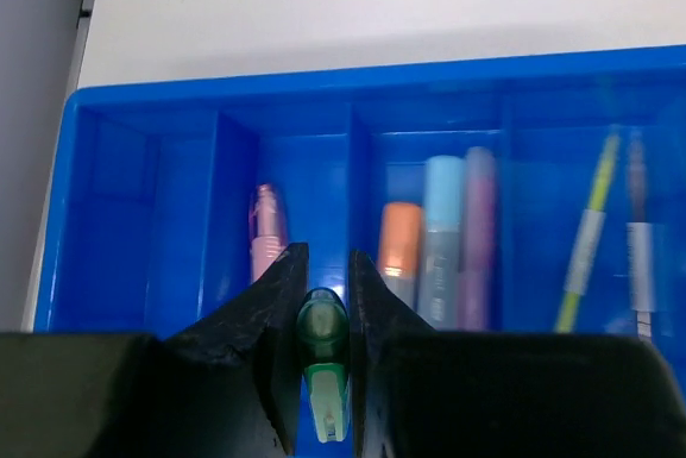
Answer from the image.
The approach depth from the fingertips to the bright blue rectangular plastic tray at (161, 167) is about 161 millimetres.
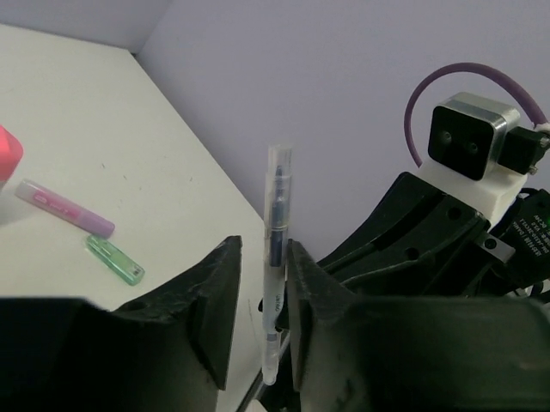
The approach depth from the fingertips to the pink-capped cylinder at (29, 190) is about 184 millimetres.
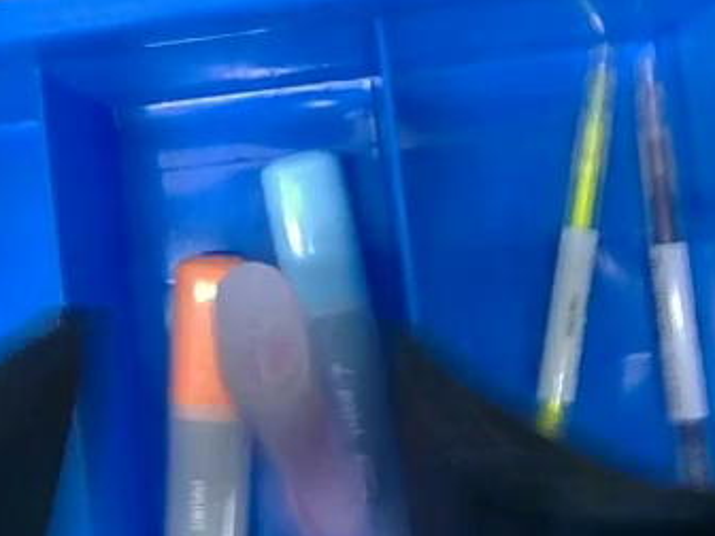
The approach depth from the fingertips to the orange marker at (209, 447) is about 23 millimetres.
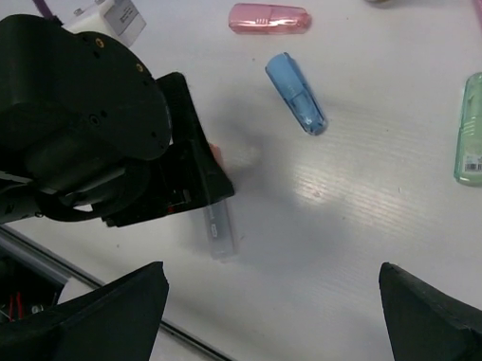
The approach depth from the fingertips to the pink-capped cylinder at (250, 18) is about 310 millimetres.
